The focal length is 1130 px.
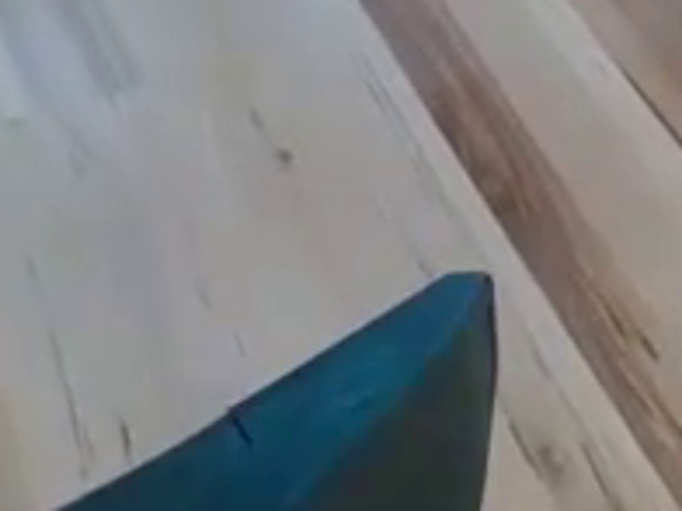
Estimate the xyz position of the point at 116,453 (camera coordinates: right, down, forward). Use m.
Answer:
(-0.033, 0.030, 0.199)

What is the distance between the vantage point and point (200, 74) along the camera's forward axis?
9.64 inches

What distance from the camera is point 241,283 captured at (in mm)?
216

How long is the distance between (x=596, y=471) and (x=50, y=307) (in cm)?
9.7

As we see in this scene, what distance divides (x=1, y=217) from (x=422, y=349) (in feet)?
0.497

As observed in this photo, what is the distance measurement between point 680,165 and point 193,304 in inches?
3.87

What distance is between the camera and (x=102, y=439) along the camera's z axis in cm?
20.0

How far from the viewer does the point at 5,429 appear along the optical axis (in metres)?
0.202

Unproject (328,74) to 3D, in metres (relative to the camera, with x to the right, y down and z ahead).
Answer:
(-0.002, -0.038, 0.244)

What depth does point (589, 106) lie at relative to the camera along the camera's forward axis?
9.36 inches

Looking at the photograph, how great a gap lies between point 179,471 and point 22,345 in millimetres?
143

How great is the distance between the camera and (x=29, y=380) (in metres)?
0.207

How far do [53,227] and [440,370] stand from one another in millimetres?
148

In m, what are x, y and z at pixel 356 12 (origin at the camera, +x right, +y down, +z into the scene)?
(0.004, -0.054, 0.255)

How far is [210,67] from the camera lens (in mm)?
246

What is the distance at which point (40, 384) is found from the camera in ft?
0.677

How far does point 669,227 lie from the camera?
0.718 feet
